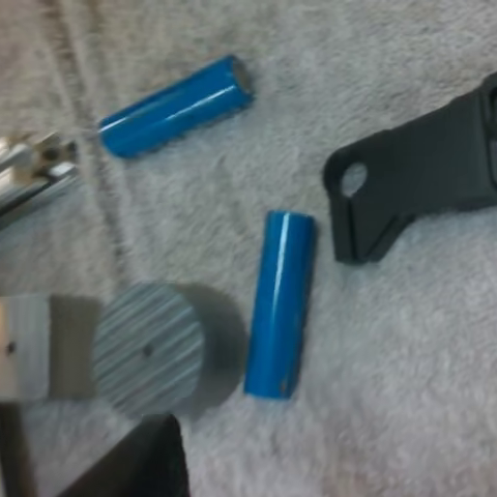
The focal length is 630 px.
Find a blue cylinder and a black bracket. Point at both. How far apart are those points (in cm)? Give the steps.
Blue cylinder: pixel (218, 90), depth ≈ 24.0 cm
Black bracket: pixel (433, 165), depth ≈ 20.3 cm
Difference across the image ≈ 8.2 cm
Depth difference = 24.0 - 20.3 = 3.7 cm
Total distance = sqrt(difference across the image^2 + depth difference^2) = sqrt(8.2^2 + 3.7^2) = 9.0 cm
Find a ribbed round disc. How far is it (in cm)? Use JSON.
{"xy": [147, 359], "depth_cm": 22.4}
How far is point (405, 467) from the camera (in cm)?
21.1
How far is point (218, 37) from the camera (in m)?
0.26
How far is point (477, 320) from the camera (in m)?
0.21
